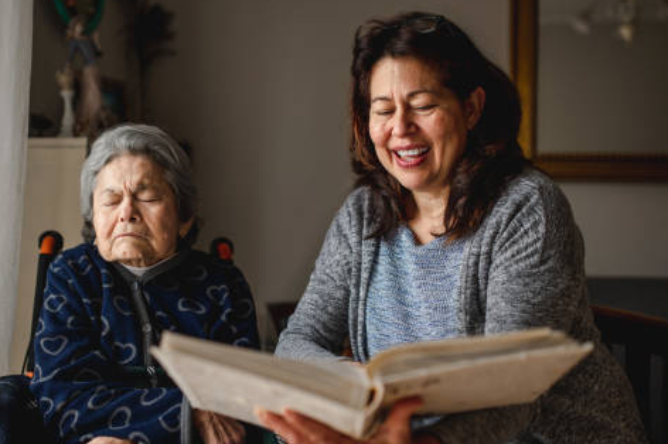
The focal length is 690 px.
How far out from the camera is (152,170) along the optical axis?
144cm

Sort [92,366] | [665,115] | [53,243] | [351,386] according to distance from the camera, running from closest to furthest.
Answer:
[351,386] < [92,366] < [53,243] < [665,115]

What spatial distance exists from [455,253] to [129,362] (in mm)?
677

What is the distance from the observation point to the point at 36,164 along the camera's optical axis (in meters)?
2.03

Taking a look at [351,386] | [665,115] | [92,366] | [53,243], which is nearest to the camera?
[351,386]

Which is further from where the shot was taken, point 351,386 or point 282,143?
point 282,143

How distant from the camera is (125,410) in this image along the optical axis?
1.24 metres

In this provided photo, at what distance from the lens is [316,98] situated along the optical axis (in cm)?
319

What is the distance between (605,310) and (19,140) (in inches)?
60.2

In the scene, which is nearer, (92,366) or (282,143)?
(92,366)

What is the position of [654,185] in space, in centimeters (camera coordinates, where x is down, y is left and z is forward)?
(-16, -140, 312)

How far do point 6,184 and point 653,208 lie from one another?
104 inches

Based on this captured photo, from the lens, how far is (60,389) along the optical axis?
1260 millimetres

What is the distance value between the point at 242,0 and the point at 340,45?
0.49 m

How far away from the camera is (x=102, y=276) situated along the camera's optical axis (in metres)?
1.41

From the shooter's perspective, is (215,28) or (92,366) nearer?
(92,366)

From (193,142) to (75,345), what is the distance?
1982 mm

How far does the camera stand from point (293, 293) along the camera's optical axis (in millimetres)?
3214

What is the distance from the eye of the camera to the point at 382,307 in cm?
133

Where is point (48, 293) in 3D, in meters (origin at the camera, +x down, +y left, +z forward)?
(0.15, 0.58, 1.38)

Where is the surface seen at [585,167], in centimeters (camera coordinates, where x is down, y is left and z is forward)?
(-24, -109, 310)

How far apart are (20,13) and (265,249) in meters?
1.61

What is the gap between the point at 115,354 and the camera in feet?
4.49
